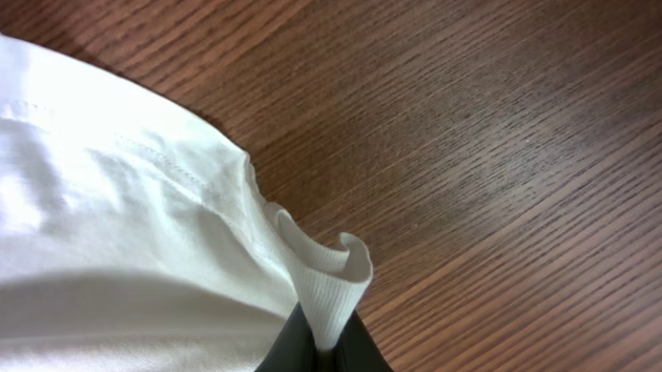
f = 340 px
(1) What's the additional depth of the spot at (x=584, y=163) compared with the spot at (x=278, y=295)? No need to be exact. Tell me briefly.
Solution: 28 millimeters, approximately.
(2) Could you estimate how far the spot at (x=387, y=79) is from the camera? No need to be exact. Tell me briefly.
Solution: Maybe 127 millimeters.
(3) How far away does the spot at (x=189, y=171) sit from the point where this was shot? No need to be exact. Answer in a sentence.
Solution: It's roughly 119 millimeters from the lens.
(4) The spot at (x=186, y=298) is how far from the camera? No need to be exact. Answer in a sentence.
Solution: It's roughly 125 millimeters from the lens.
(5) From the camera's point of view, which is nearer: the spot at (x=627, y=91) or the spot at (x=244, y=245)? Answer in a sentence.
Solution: The spot at (x=244, y=245) is closest.
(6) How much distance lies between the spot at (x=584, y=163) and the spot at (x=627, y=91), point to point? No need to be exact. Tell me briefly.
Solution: 34 millimeters or so.
